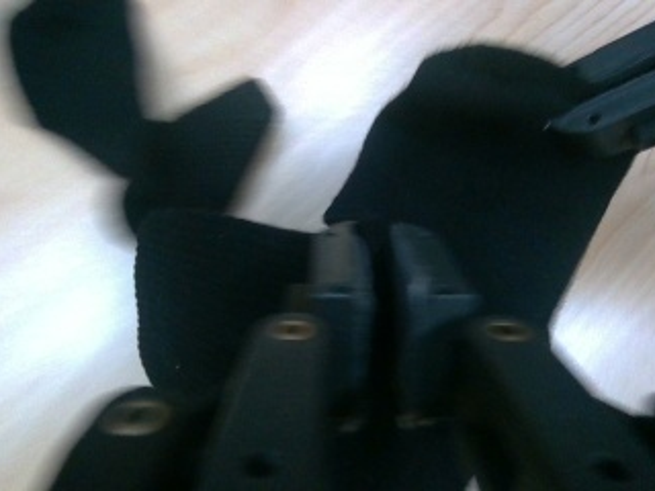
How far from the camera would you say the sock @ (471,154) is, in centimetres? roughly 11.5 centimetres
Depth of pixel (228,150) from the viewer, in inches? roughly 9.1 inches
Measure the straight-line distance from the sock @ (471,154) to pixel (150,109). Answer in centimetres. roughly 18.7 centimetres
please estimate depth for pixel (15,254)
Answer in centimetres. roughly 21.5 centimetres
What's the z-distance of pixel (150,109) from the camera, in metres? roughly 0.238 metres
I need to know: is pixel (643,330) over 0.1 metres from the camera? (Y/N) Y
